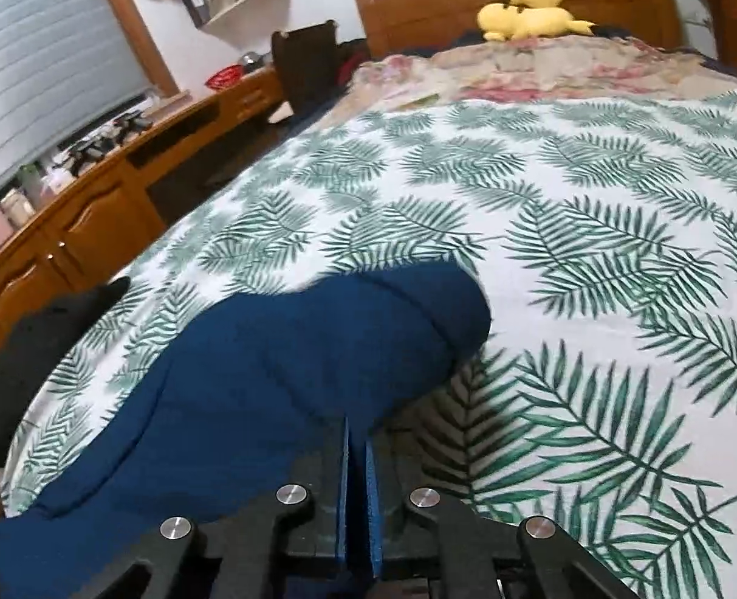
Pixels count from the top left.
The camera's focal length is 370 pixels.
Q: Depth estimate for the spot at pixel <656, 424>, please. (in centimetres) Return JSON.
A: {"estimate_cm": 14.8}
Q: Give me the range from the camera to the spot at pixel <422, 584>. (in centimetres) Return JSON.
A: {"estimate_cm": 13.2}
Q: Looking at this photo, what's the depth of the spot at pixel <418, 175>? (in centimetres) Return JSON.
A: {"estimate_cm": 48.3}
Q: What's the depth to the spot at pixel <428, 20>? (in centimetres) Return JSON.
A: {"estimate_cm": 133.1}
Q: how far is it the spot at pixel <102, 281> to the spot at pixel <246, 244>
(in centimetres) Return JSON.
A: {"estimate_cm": 85.8}
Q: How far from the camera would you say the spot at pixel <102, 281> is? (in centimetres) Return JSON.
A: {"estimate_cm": 98.8}
